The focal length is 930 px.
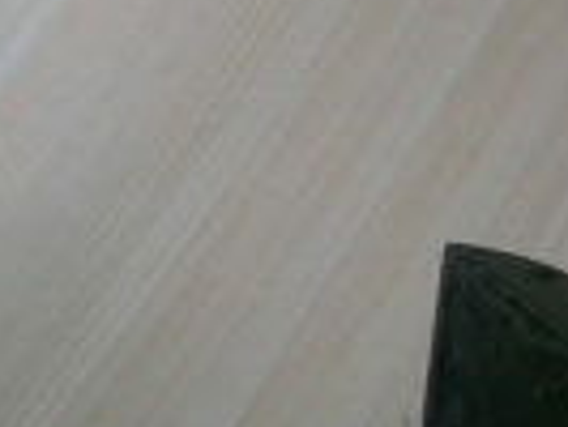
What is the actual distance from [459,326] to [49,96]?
0.387ft

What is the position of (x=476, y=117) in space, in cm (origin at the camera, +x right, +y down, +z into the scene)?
(3.9, -2.0, 21.1)

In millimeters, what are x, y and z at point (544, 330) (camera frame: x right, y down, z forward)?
(22, 10, 88)

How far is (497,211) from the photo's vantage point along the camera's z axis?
0.207m

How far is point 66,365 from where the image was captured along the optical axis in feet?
0.588

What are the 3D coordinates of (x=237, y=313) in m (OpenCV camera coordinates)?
(-0.010, 0.020, 0.189)

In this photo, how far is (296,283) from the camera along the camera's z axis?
19.4 cm

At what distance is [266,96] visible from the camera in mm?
202

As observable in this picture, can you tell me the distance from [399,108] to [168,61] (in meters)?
0.050

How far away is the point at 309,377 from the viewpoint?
0.189 m

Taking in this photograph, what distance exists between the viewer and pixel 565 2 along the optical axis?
22.2cm

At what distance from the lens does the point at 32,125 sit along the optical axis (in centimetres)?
19.0

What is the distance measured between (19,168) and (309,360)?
2.79 inches

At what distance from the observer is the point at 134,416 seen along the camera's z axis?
0.180 metres

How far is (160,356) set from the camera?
18.4 cm
